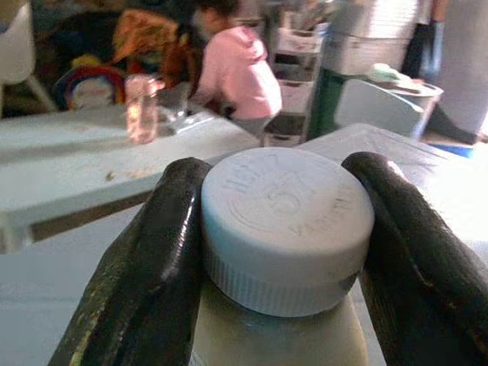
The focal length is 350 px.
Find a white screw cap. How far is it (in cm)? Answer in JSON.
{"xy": [289, 215], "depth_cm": 7.0}
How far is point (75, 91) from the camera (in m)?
1.270
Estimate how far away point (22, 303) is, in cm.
22.6
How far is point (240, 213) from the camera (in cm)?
6.9
